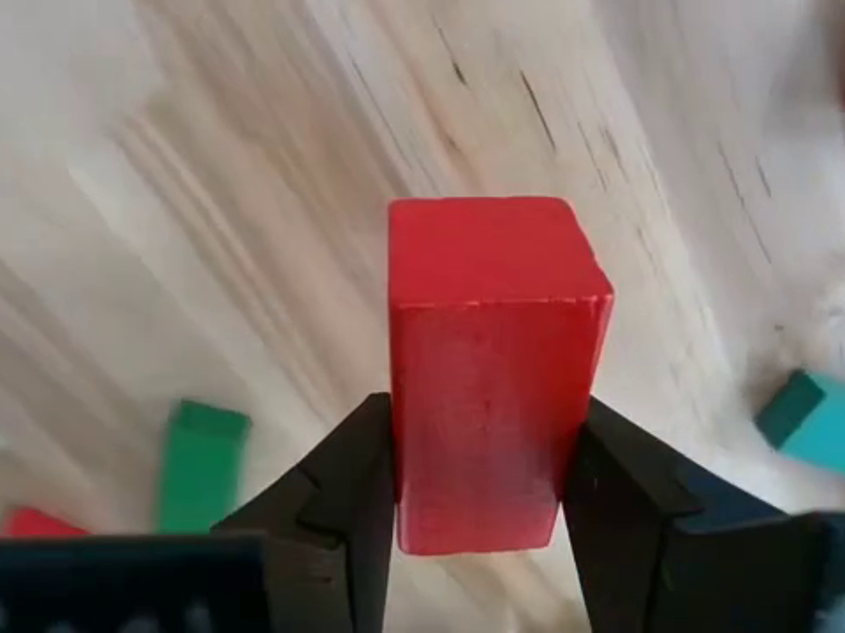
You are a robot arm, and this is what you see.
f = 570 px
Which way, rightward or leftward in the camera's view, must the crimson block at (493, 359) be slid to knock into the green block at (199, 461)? leftward
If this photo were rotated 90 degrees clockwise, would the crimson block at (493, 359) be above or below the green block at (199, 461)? below
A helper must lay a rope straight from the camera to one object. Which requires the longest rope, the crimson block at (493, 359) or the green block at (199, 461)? the green block
